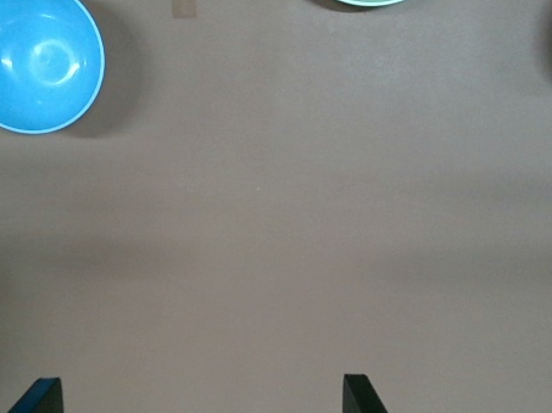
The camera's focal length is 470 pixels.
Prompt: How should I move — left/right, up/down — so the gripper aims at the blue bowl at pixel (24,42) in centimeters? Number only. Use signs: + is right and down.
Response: [-19.2, -19.4]

